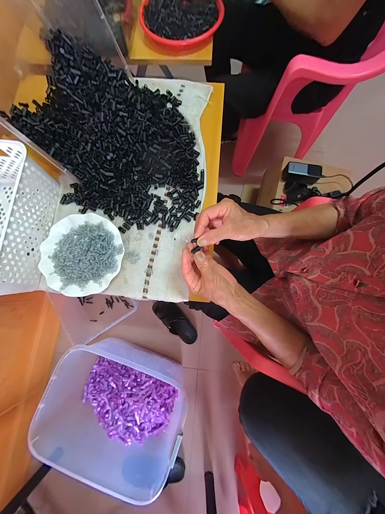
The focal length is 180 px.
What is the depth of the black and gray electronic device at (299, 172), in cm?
69.7
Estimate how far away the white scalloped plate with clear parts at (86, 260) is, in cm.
38.6
